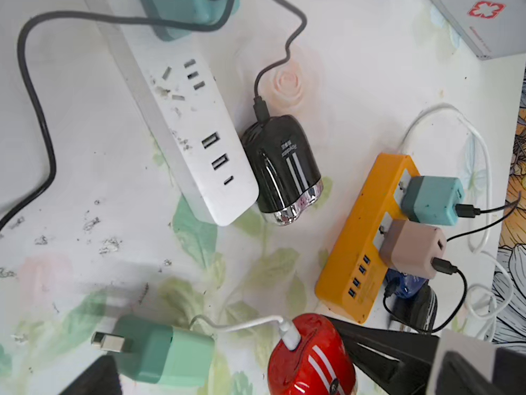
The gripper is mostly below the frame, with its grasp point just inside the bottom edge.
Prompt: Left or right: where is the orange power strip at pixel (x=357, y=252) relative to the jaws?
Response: right

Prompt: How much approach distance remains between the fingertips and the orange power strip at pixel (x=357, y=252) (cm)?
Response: approximately 19.7 cm

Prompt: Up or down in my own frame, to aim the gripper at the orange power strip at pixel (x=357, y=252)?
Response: down

